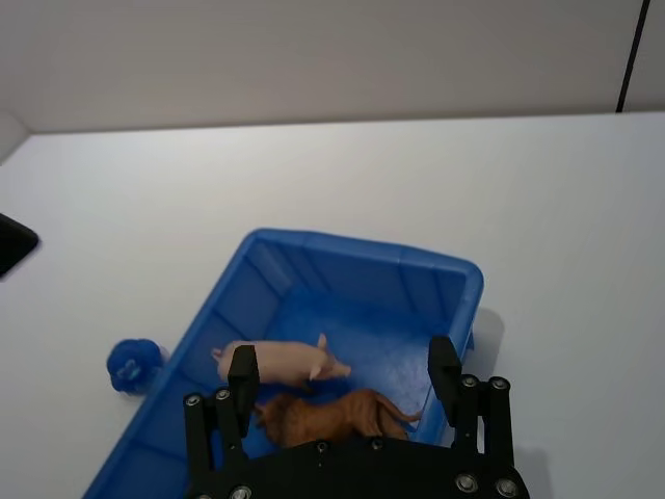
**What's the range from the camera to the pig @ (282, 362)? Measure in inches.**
The camera is 10.6 inches from the pig @ (282, 362).

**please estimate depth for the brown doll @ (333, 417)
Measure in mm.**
Looks like 251 millimeters.

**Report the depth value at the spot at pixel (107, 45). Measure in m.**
Approximately 0.530 meters.

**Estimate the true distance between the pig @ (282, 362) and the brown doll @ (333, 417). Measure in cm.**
Around 4.8 centimeters, point to point.

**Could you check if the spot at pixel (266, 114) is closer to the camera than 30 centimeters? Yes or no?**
No.

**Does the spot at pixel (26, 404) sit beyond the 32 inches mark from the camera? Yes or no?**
No.

